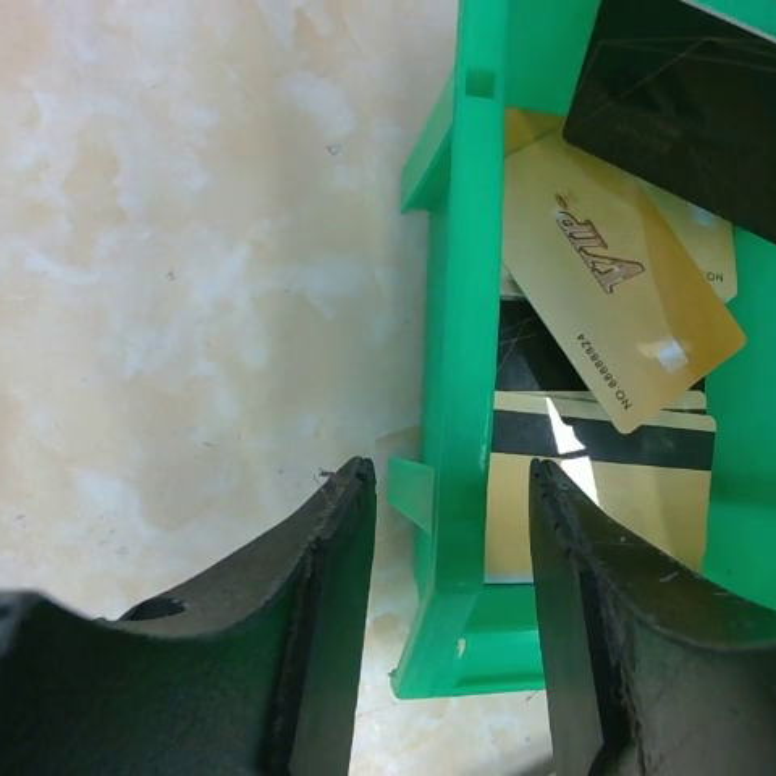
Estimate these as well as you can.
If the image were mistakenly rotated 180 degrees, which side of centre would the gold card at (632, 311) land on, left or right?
Left.
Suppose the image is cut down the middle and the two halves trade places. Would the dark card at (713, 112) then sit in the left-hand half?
Yes.
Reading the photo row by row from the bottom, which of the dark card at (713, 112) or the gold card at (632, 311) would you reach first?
The gold card.
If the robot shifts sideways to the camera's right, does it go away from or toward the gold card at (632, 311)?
Toward.
